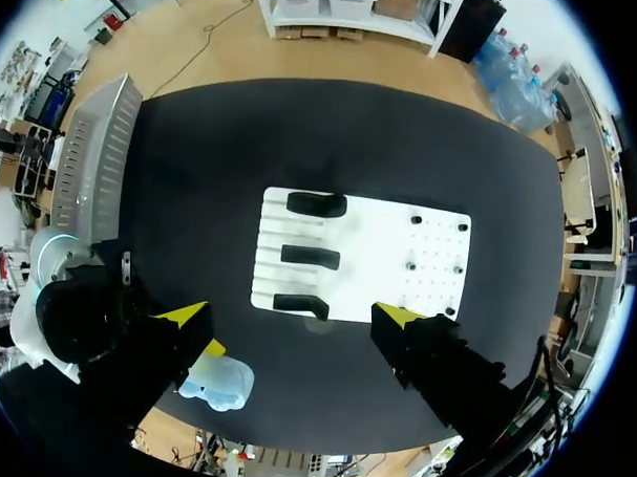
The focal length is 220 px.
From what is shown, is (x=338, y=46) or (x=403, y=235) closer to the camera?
(x=403, y=235)

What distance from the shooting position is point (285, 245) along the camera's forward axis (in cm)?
24.9

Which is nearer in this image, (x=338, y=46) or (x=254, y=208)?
(x=254, y=208)

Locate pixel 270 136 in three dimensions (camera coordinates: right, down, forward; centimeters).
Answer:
(-6.5, -14.2, 28.1)

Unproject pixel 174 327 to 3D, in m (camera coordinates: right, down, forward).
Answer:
(-0.057, 0.037, 0.071)

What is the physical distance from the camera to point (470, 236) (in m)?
0.28

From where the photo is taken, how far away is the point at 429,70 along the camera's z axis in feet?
3.37

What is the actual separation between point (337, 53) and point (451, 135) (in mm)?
1262

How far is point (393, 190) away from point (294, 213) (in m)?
0.13

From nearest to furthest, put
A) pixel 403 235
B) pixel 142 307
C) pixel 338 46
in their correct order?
pixel 142 307 → pixel 403 235 → pixel 338 46

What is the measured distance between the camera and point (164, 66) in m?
1.05

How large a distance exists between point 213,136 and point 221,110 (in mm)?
48

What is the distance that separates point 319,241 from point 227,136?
0.20 m

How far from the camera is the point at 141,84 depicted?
3.451ft

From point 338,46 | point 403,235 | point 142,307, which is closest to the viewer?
point 142,307

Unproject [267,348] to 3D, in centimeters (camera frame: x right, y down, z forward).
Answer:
(-7.0, 15.7, 28.1)

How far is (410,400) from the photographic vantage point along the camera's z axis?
27.9 centimetres

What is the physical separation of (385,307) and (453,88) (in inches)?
64.44

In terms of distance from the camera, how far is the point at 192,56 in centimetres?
105.0

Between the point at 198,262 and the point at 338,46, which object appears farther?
the point at 338,46

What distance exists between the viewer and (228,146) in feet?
0.92

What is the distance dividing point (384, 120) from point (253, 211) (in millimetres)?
228

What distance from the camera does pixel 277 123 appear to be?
0.921 ft
